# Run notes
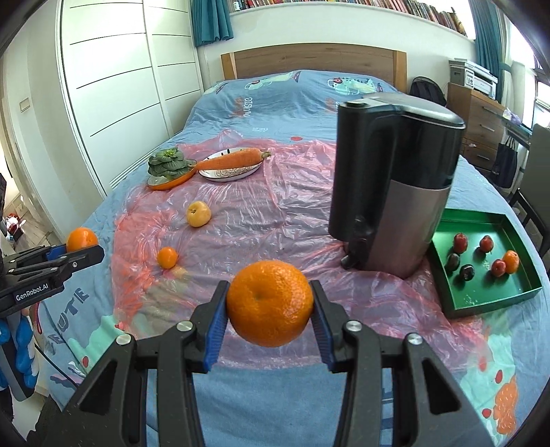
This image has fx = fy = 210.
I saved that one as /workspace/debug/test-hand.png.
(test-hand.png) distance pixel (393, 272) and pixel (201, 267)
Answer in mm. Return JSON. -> {"value_mm": 298}
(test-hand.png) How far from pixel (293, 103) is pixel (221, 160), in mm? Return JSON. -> {"value_mm": 734}
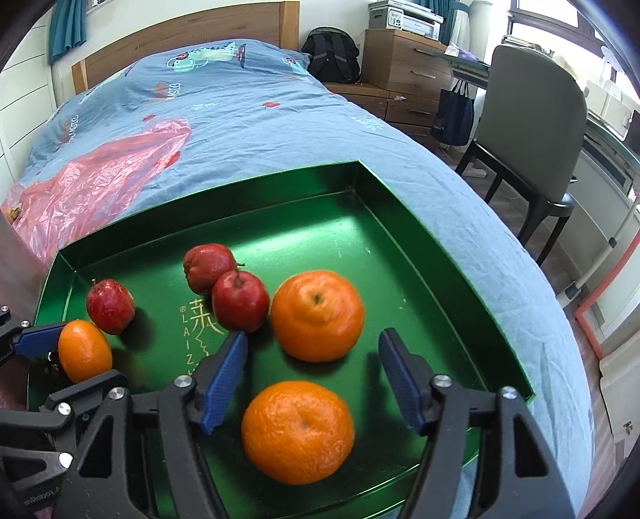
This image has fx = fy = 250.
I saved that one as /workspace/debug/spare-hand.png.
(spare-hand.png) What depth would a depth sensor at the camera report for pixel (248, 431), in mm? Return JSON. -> {"value_mm": 79}
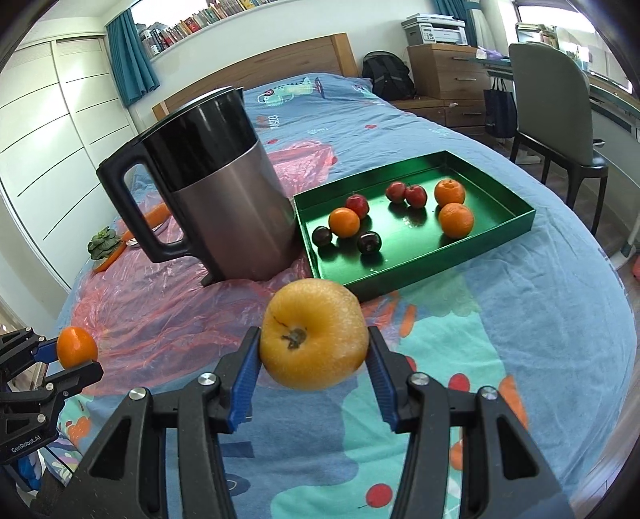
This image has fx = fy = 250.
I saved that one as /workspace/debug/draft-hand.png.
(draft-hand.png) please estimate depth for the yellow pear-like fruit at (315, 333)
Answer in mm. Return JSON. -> {"value_mm": 96}
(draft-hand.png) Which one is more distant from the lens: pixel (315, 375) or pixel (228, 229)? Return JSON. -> {"value": "pixel (228, 229)"}
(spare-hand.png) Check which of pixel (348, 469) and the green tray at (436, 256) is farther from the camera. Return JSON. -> {"value": "green tray at (436, 256)"}
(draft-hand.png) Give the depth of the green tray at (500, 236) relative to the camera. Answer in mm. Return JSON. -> {"value_mm": 224}
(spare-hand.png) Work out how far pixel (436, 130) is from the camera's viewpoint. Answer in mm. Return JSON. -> {"value_mm": 1113}
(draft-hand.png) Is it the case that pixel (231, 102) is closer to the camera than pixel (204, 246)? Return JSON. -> {"value": true}
